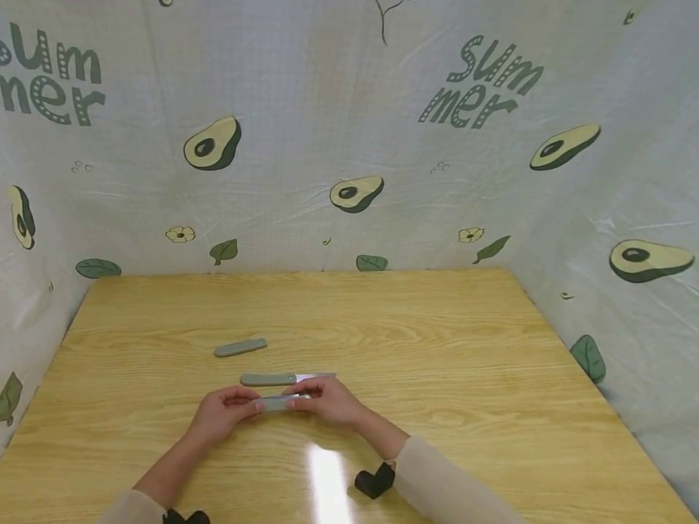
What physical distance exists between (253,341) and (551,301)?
0.629m

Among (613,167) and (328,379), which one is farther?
(613,167)

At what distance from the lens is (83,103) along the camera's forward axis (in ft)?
1.416

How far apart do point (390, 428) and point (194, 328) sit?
0.425m

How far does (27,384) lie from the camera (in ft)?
1.619

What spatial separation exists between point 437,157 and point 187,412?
0.639 m

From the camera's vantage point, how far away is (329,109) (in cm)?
52.5

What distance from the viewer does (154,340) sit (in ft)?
2.066

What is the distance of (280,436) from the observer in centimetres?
55.3

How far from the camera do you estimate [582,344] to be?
2.449 ft

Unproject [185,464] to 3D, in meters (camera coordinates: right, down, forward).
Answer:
(-0.206, 0.284, 0.416)

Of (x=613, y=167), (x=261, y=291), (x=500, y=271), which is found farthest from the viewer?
(x=500, y=271)

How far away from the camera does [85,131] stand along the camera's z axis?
1.512 ft

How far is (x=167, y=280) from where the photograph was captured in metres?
0.754

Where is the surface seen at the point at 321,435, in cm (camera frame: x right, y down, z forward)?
(-4.6, 31.0, 56.2)

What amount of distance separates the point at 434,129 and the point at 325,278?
425 mm

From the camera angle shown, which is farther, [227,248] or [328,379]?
[227,248]

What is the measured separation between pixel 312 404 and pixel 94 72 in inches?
23.30

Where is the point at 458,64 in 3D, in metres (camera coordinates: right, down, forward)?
(0.144, -0.295, 0.493)

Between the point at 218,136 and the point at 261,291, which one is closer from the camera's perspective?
the point at 218,136

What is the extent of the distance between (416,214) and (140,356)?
62.4cm

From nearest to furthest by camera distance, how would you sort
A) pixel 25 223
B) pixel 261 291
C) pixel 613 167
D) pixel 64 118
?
pixel 64 118
pixel 25 223
pixel 613 167
pixel 261 291

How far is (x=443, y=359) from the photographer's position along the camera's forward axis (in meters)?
0.712
